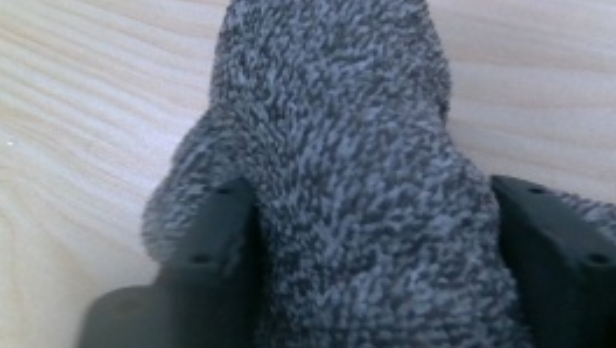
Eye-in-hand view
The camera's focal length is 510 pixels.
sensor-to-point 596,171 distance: 5.0 in.
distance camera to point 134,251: 5.7 in.
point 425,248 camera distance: 2.9 in.
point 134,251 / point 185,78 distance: 2.4 in.
